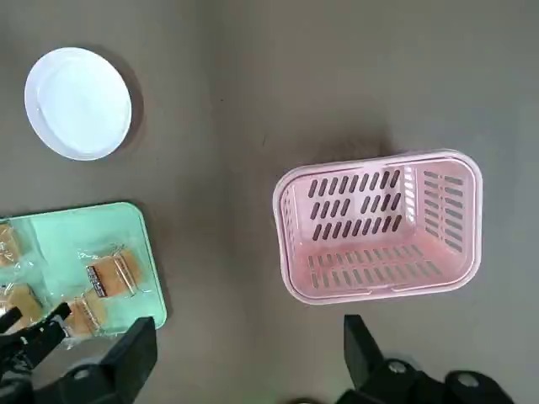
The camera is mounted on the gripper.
### left or right: which way does the pink basket located at (379,227) go to reach the white plate located at (77,101)?
Left

### Which way, up or down in the image, would the pink basket located at (379,227) have to slide to end up at the white plate located at (77,101)?
Up

### I need to know whether the pink basket located at (379,227) is narrow enough for fingers that open to 0.1 m. Is it?
No

### Is the 0.26 m finger gap too small to fit the white plate located at (77,101)?
No

